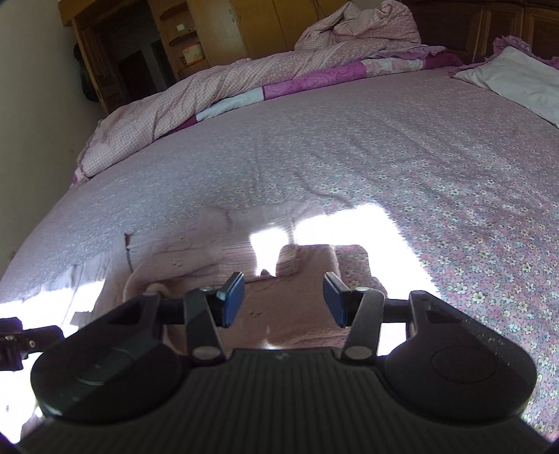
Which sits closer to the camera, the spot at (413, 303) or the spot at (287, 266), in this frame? That would be the spot at (413, 303).
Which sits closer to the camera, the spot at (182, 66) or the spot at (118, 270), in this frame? That would be the spot at (118, 270).
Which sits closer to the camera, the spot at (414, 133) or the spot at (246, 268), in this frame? That would be the spot at (246, 268).
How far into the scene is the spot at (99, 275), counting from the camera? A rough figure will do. Close to 319 millimeters.
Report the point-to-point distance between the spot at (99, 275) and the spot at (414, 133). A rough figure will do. About 577 millimeters, straight-line.
